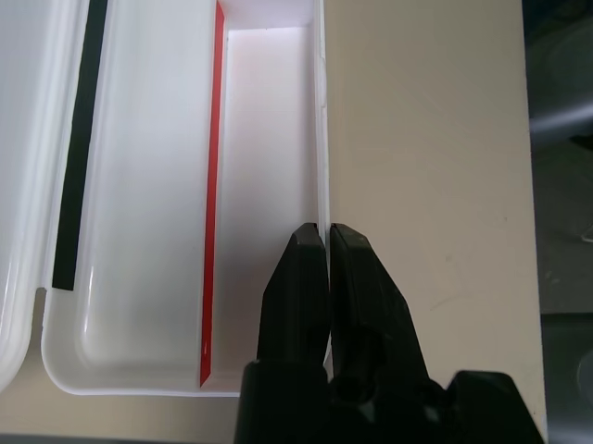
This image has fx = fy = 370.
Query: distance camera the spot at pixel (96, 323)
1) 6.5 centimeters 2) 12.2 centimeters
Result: 2
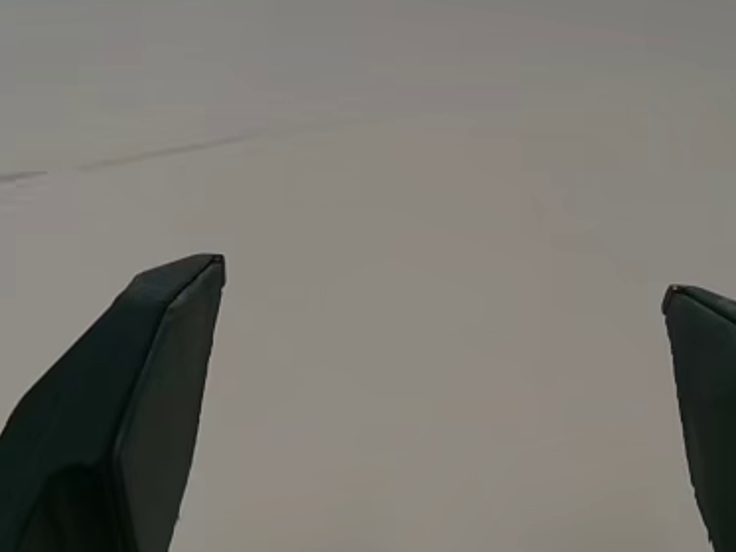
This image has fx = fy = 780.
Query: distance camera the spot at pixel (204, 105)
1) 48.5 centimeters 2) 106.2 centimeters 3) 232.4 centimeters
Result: 1
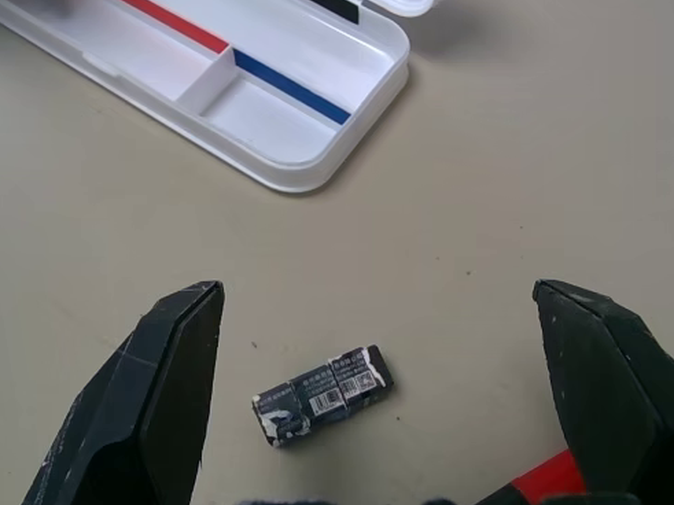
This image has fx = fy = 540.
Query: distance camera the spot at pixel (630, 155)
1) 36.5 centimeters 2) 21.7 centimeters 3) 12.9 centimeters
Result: 2
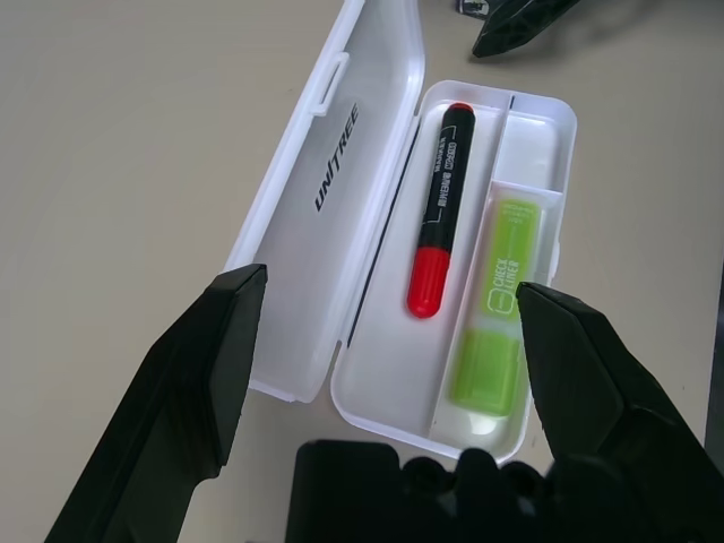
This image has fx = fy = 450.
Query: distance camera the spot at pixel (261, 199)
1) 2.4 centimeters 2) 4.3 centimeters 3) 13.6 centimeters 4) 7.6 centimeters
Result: 3
